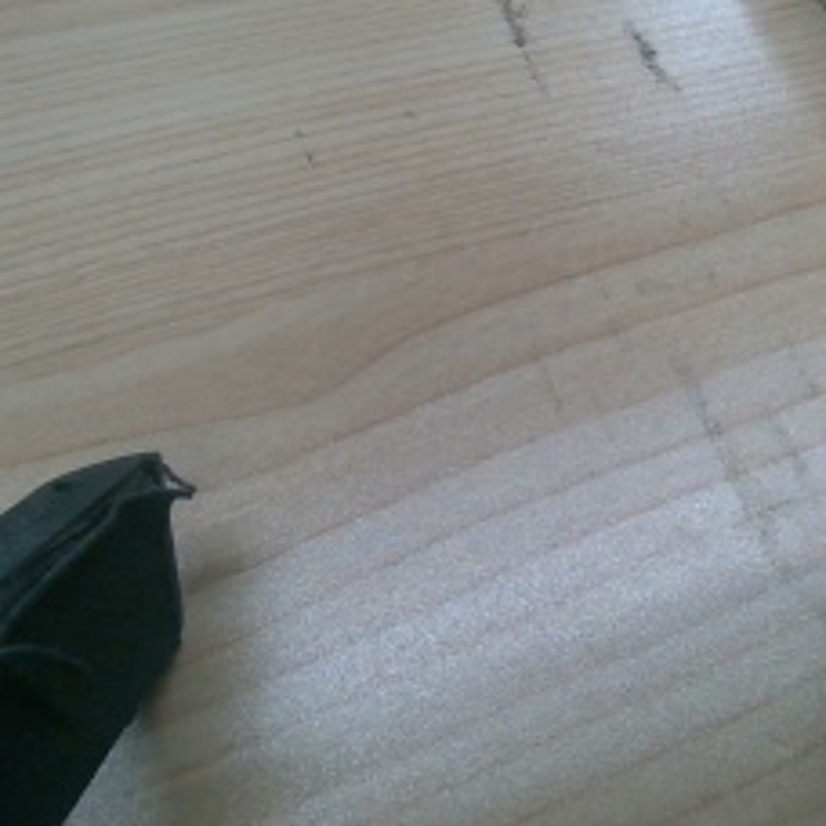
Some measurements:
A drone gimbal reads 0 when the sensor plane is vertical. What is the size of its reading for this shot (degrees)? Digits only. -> 62
